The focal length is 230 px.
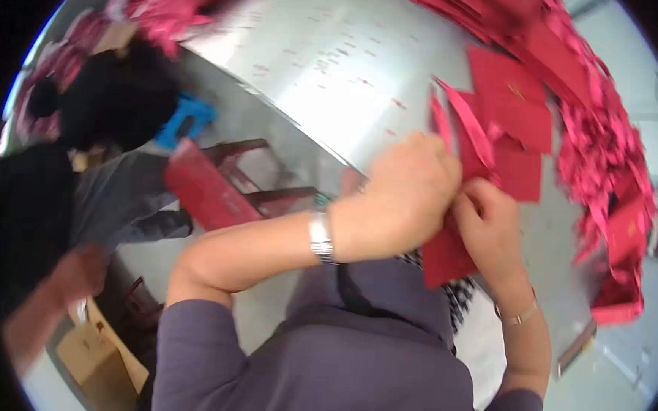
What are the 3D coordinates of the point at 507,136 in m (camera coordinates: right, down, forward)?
(0.219, -0.092, 0.217)

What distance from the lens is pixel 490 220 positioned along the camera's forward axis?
0.181m

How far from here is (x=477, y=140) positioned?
215 millimetres

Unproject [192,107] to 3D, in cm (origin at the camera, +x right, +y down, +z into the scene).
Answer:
(-65.2, -48.0, 90.1)

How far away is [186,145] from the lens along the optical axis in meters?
0.550

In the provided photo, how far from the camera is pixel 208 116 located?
36.98 inches

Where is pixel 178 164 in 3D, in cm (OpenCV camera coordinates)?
(-42.8, -12.6, 55.6)

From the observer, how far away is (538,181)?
0.220m

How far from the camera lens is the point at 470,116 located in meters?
0.216

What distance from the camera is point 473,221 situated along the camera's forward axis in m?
0.189

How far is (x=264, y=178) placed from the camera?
3.118 ft

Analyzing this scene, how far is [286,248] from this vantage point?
0.196 meters
